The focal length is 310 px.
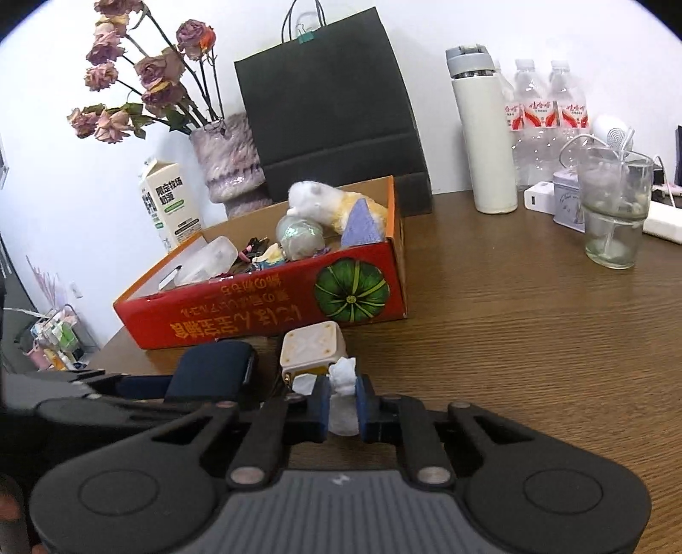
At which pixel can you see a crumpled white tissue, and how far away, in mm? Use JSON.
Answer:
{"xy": [344, 378], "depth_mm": 137}

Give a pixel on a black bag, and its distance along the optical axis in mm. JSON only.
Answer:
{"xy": [328, 107], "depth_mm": 391}

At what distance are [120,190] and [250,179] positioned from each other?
565mm

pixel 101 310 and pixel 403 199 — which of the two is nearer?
pixel 403 199

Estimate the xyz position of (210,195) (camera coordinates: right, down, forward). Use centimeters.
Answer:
(-24.0, -20.6, 52.2)

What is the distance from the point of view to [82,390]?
0.128 m

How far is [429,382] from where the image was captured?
7.56 inches

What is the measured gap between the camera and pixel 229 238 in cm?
48.0

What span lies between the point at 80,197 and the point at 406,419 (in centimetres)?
124.7

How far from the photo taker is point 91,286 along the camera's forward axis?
1.069 m

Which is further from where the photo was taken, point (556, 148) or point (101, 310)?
point (101, 310)

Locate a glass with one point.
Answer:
[614, 208]

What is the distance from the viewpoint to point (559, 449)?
0.056 metres

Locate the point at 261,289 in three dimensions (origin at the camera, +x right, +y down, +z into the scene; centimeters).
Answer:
(-6.3, -1.4, 24.7)

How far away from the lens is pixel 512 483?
49mm

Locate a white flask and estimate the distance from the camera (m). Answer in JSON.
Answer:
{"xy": [483, 135], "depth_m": 0.322}

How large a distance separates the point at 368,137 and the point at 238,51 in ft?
1.110

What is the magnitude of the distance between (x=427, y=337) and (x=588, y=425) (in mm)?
132

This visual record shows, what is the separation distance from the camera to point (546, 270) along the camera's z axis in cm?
24.8

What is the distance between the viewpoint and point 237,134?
0.458 meters

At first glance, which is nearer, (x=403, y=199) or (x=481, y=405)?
(x=481, y=405)
